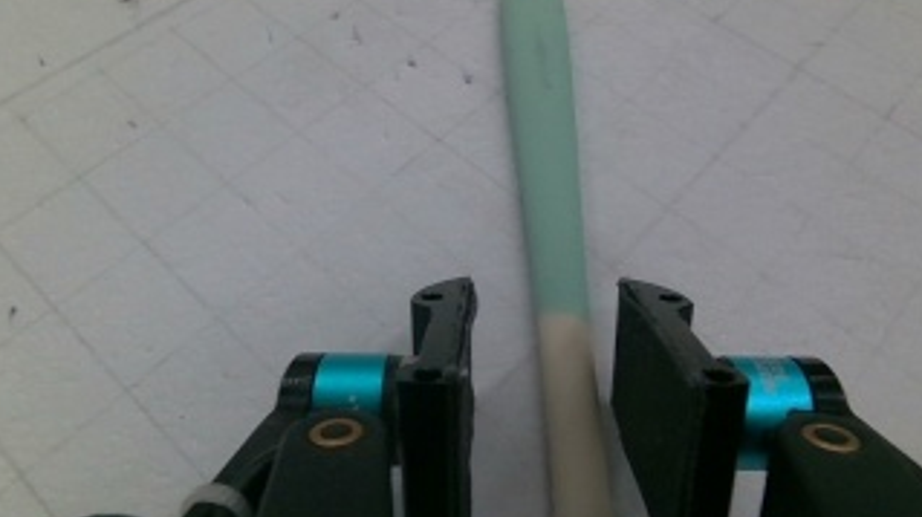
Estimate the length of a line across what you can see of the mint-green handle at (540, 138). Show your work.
Actual size ≈ 1.3 cm
Endpoints: (516, 141), (577, 136)
Size in pixels = √((577 - 516)² + (141 - 136)²) = 61 px
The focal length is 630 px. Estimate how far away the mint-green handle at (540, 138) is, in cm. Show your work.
Distance from the camera = focal length × actual size / size in pixels = 630 × 1.3 / 61 = 13.4 cm
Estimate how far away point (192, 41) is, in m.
0.148
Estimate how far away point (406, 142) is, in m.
0.136
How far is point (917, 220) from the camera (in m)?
0.132
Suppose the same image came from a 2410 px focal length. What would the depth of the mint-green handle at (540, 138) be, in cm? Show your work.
Distance from the camera = focal length × actual size / size in pixels = 2410 × 1.3 / 61 = 51.4 cm
